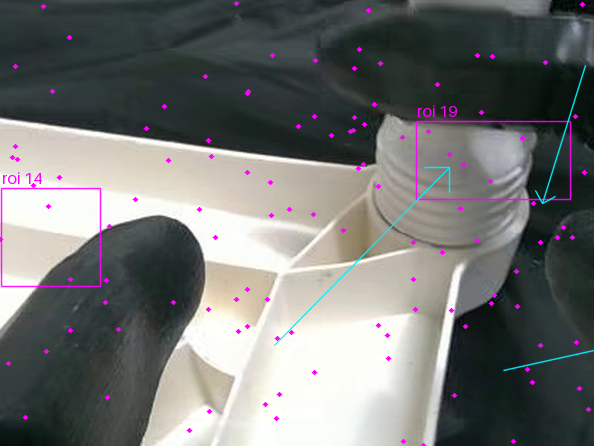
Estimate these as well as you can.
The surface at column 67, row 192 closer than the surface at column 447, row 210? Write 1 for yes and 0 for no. 0
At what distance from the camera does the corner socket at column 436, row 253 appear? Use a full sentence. The estimated depth of the corner socket at column 436, row 253 from the camera is 18.6 cm.
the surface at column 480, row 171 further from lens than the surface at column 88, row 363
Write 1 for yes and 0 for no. 1
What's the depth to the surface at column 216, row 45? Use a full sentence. The depth of the surface at column 216, row 45 is 35.7 cm.
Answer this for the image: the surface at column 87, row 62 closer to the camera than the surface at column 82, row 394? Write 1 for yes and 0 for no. 0
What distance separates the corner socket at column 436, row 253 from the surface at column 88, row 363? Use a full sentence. Taking depth into account, the corner socket at column 436, row 253 and the surface at column 88, row 363 are 13.9 cm apart.
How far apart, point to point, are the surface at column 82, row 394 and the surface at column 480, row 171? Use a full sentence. The straight-line distance between the surface at column 82, row 394 and the surface at column 480, row 171 is 13.6 cm.
